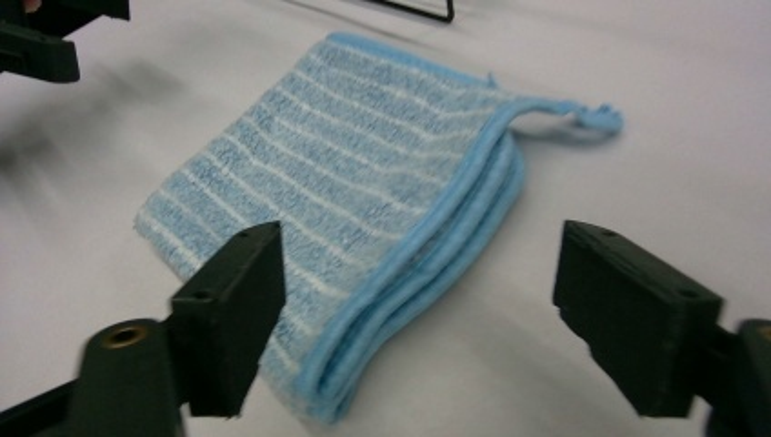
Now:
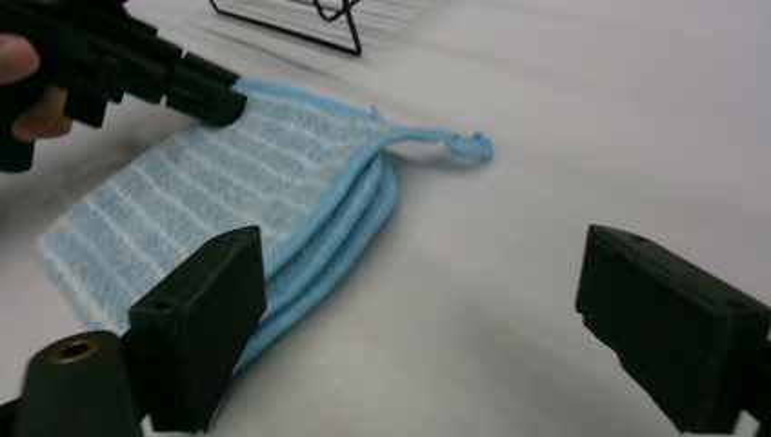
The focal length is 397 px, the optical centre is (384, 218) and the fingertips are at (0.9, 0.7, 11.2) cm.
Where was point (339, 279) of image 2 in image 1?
[474, 258]
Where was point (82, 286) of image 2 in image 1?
[199, 260]
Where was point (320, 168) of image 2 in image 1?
[443, 139]
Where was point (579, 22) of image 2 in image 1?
out of view
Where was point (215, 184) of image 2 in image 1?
[320, 156]
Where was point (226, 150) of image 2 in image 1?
[324, 119]
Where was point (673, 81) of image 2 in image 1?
out of view
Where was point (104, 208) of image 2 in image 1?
[203, 179]
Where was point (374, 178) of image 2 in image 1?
[507, 150]
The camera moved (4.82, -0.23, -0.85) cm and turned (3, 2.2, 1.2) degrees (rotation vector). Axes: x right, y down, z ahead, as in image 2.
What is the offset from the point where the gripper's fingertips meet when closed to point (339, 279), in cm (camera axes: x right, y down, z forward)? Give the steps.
Match in image 1: (474, 258)
Lens distortion: small
Corrected for the turn = (474, 258) rotated by (-3, -2.2, -1.2) degrees = (460, 277)
Parallax in x = 460 - 339 = 121 px
Pixels from centre = 460 - 384 = 76 px
Depth = (focal length × move right - pixels from centre × move ahead) / parallax = (397 × 4.82 - 76 × (-0.85)) / 121 = (1913.54 - (-64.6)) / 121 = 1978.14 / 121 = 16.3 cm
Right of the camera = (x - centre x) × depth / focal length = (339 - 384) × 16.3 / 397 = -1.8 cm
Down from the camera = (y - centre y) × depth / focal length = (279 - 218) × 16.3 / 397 = 2.5 cm
From the fingertips = (right, down, depth) - fingertips = (-1.8, 2.5, 16.3) - (0.9, 0.7, 11.2) = (-2.7, 1.8, 5.1) cm
Between the fingers? no
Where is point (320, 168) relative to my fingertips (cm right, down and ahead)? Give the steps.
Match in image 1: (443, 139)
Lens distortion: small
Corrected for the turn = (443, 139) rotated by (-3, -2.2, -1.2) degrees = (426, 160)
Parallax in x = 426 - 320 = 106 px
Pixels from centre = 426 - 384 = 42 px
Depth = (focal length × move right - pixels from centre × move ahead) / parallax = (397 × 4.82 - 42 × (-0.85)) / 106 = (1913.54 - (-35.7)) / 106 = 1949.24 / 106 = 18.4 cm
Right of the camera = (x - centre x) × depth / focal length = (320 - 384) × 18.4 / 397 = -3.0 cm
Down from the camera = (y - centre y) × depth / focal length = (168 - 218) × 18.4 / 397 = -2.3 cm
From the fingertips = (right, down, depth) - fingertips = (-3.0, -2.3, 18.4) - (0.9, 0.7, 11.2) = (-3.9, -3.0, 7.2) cm
Between the fingers? no
